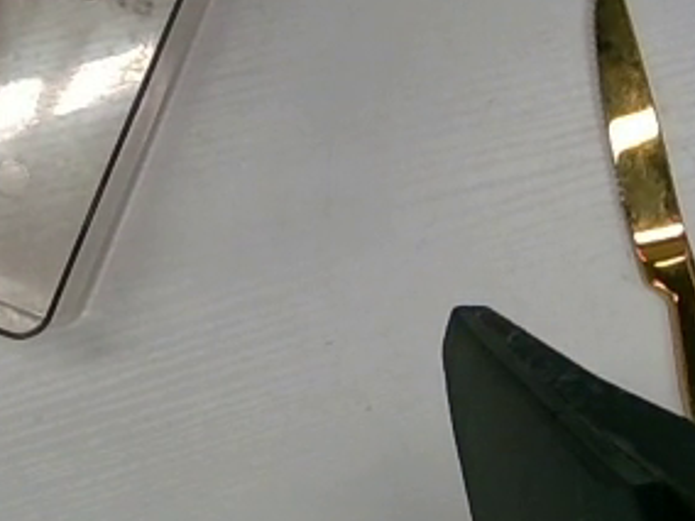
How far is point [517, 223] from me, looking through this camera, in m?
0.340 m

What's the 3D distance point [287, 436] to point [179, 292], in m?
0.061 m

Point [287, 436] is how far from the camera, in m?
0.329 m

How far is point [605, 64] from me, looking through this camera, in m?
0.342 m

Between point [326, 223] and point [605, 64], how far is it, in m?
0.113 m

